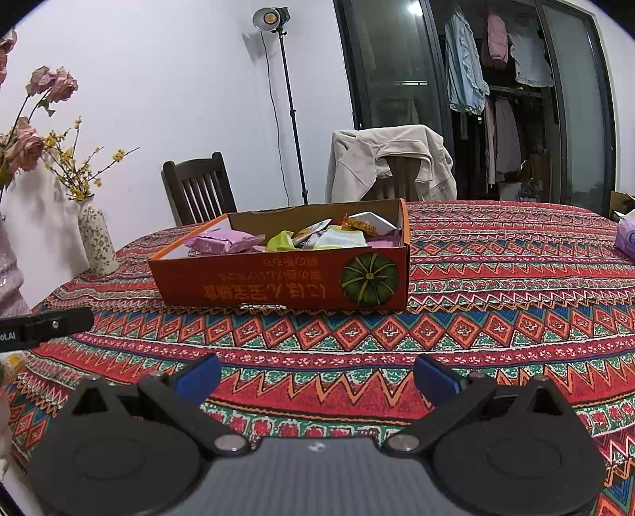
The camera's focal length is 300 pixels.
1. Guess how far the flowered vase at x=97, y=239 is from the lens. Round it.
53 cm
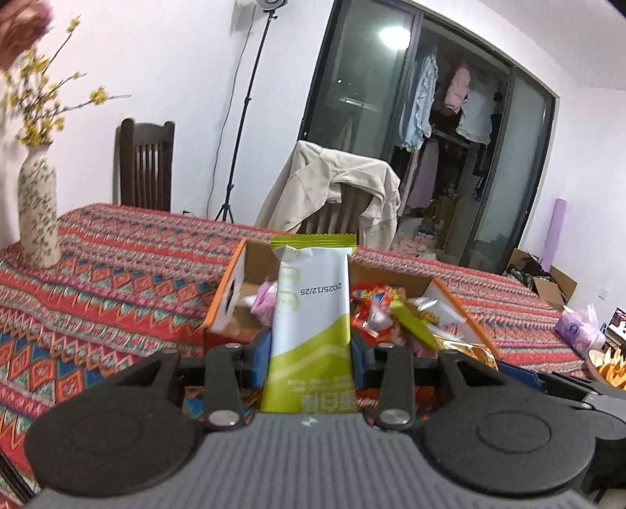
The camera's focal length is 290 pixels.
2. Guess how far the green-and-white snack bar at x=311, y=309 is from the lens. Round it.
14 cm
